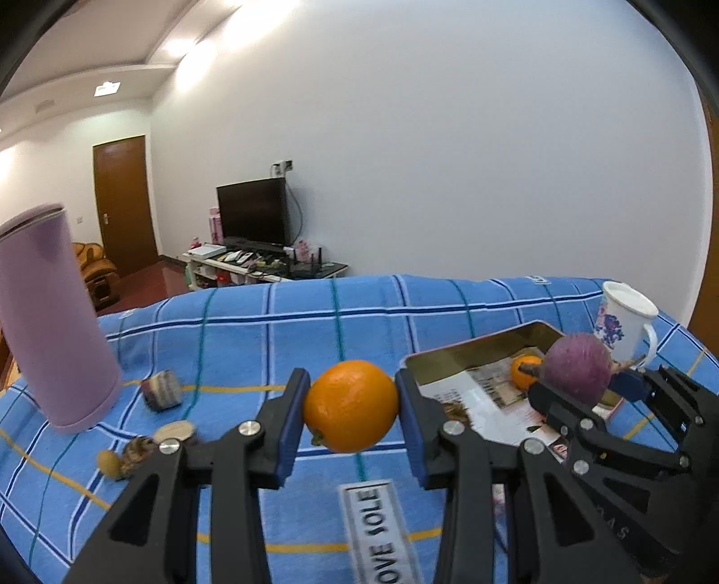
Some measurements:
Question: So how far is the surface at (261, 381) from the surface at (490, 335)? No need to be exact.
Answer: 0.24 m

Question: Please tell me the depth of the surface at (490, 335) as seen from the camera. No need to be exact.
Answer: 0.25 m

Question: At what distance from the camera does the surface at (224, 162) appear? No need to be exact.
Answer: 1.92 m

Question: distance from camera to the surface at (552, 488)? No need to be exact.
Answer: 0.05 m

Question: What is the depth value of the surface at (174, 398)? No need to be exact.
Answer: 0.22 m

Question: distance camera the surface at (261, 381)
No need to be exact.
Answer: 0.26 m

